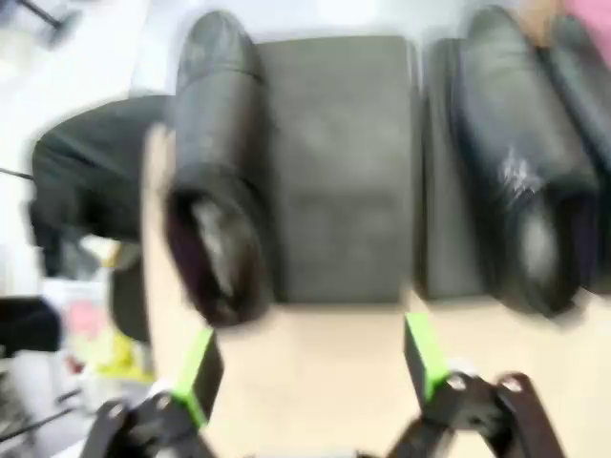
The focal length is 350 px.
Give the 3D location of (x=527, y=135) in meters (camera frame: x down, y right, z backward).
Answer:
(-0.065, 0.145, -0.189)

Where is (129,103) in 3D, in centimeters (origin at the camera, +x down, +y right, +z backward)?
(-25.5, -34.2, -58.1)

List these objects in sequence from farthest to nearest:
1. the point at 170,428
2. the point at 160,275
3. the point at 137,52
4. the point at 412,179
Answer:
the point at 137,52, the point at 160,275, the point at 412,179, the point at 170,428

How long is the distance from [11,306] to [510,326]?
5.038 feet

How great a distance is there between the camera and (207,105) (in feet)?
0.759

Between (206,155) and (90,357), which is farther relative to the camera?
(90,357)

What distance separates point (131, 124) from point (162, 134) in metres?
0.264

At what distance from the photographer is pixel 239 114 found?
0.239 m

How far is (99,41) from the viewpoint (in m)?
1.478

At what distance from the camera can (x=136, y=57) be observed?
1.403m

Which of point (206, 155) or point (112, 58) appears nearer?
point (206, 155)

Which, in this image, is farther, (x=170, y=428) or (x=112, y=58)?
(x=112, y=58)

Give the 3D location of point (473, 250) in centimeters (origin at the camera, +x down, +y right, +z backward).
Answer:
(1.3, 14.2, -27.3)

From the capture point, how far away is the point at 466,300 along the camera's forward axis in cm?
28.3

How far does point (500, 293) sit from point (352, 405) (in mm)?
210

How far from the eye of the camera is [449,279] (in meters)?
0.282

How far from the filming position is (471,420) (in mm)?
84

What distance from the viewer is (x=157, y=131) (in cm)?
40.6

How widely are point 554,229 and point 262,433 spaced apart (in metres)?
0.371

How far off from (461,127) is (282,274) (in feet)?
0.631

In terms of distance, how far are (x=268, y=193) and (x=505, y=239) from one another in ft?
0.605

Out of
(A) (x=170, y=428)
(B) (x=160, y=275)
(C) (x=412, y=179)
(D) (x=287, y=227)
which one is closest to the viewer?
(A) (x=170, y=428)

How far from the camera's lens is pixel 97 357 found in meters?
1.222
